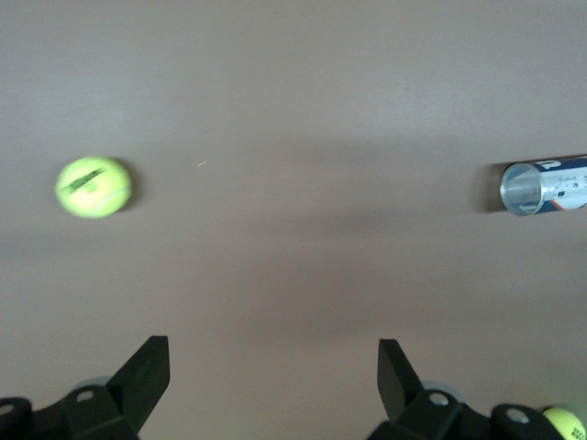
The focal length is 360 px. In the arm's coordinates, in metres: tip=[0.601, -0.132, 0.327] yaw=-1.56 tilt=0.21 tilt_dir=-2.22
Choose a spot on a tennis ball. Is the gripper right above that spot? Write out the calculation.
Tennis ball: pixel (93, 188)
Where the gripper would land: (247, 219)
Offset right in the picture ≈ -0.167 m
Offset up in the picture ≈ 0.055 m
Picture right, in the arm's axes = (cos(yaw), sin(yaw)) = (cos(-1.56), sin(-1.56)) = (0.011, -1.000)
Picture up, in the arm's axes = (-sin(yaw), cos(yaw)) = (1.000, 0.011)
Move = offset right * picture right + offset up * picture up = -0.167 * (0.011, -1.000) + 0.055 * (1.000, 0.011) = (0.053, 0.168) m
New position = tip + move = (0.601, -0.132) + (0.053, 0.168) = (0.654, 0.036) m
Length of the move = sqrt(0.053^2 + 0.168^2) = 0.176 m
Lined up (within 0.02 m)? 0.176 >= 0.02, so no
